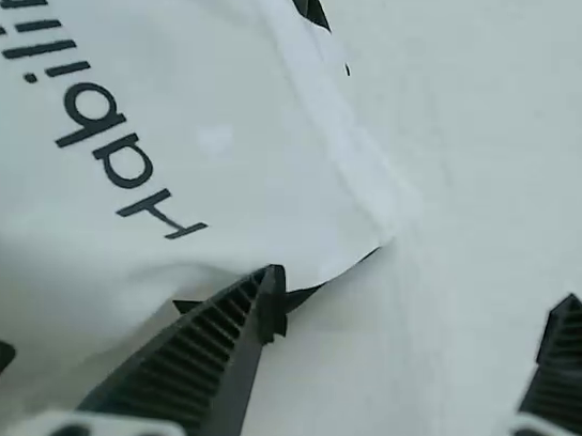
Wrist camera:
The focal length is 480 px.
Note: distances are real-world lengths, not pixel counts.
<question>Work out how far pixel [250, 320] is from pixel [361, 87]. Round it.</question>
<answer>approx 13 cm</answer>
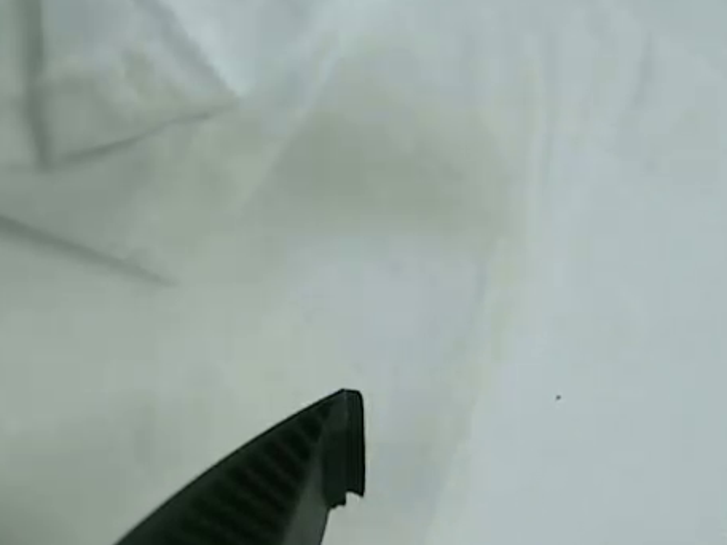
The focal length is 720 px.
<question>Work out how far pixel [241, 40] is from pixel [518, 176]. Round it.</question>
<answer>approx 7 cm</answer>
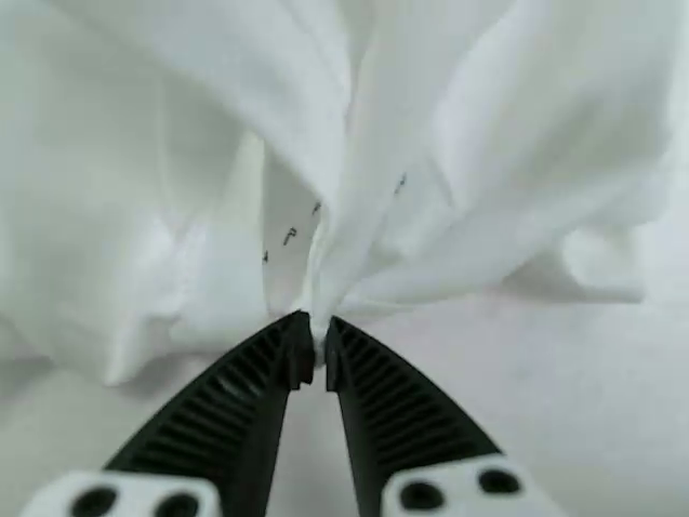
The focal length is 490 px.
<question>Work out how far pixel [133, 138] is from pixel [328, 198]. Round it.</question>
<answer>approx 7 cm</answer>
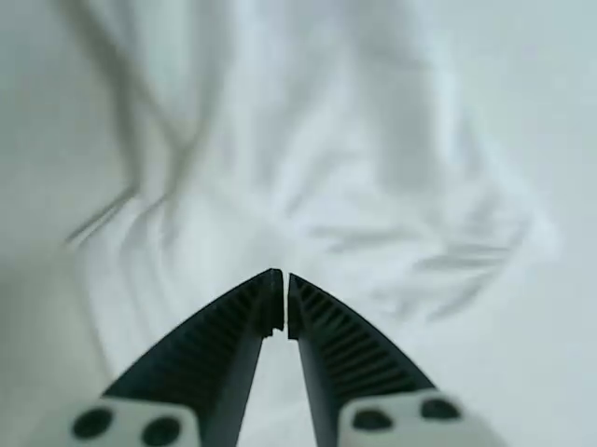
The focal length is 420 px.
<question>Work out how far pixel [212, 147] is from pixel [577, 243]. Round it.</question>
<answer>approx 21 cm</answer>
